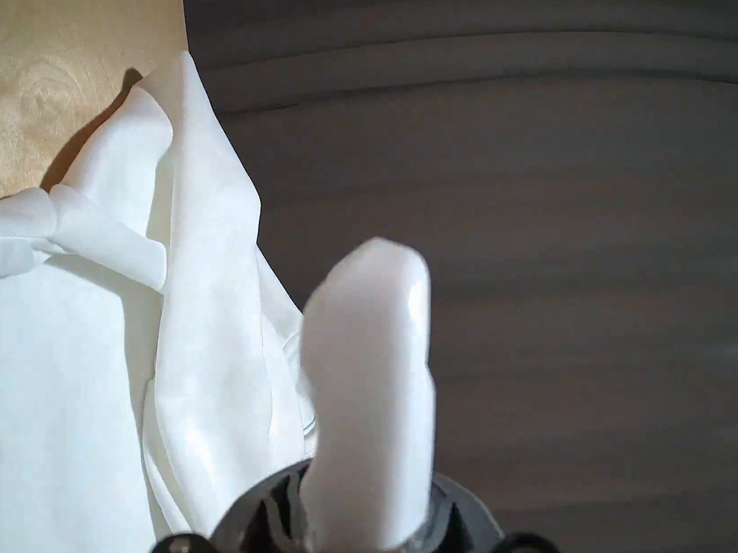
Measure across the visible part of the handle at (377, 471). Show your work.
Real size ≈ 2.7 cm
Edges: (307, 469), (433, 473)
Size in the image = sqrt((433 - 307)^2 + (473 - 469)^2) = 126 px
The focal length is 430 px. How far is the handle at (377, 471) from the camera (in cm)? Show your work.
Distance from the camera = focal length * real size / size in the image = 430 * 2.7 / 126 = 9.2 cm
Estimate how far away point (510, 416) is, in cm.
105.1
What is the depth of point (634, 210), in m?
0.879
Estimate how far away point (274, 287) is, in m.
0.378
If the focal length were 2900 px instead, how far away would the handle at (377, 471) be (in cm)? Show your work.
Distance from the camera = focal length * real size / size in the image = 2900 * 2.7 / 126 = 62.1 cm
